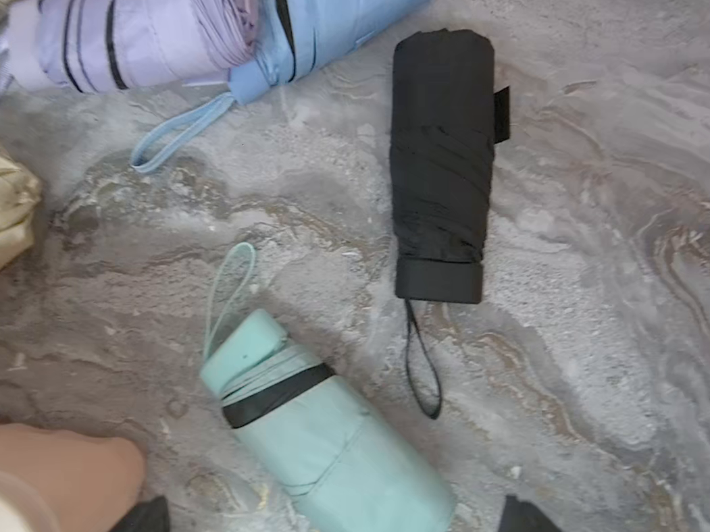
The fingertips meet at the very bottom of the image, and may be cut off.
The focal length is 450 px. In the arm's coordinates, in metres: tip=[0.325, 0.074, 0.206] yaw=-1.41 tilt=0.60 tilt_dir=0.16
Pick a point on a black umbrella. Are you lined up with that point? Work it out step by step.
Black umbrella: pixel (451, 111)
Spot straight below the gripper: (339, 406)
Gap right in the image: about 0.066 m
Gap up in the image: about 0.163 m
Image right, in the arm's axes = (cos(yaw), sin(yaw)) = (cos(-1.41), sin(-1.41)) = (0.160, -0.987)
Image up, in the arm's axes = (-sin(yaw), cos(yaw)) = (0.987, 0.160)
Move = gap right * image right + gap up * image up = 0.066 * (0.160, -0.987) + 0.163 * (0.987, 0.160) = (0.171, -0.039) m
New position = tip + move = (0.325, 0.074) + (0.171, -0.039) = (0.496, 0.035) m
Length of the move = sqrt(0.171^2 + (-0.039)^2) = 0.175 m
Lined up (within 0.02 m)? 0.175 >= 0.02, so no
